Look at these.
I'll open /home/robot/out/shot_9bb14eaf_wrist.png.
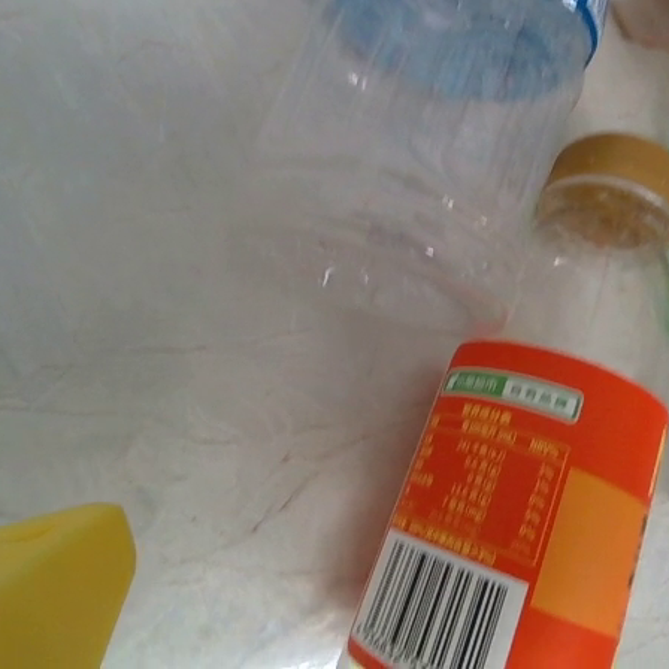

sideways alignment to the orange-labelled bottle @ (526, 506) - 2 centimetres right.
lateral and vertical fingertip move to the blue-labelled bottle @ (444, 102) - 0 centimetres right, 6 centimetres up.
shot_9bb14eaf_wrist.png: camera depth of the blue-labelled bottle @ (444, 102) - 12 centimetres.
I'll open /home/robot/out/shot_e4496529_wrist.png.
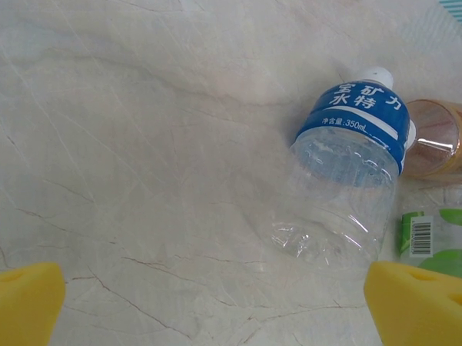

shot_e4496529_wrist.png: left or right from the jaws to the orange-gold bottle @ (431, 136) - Right.
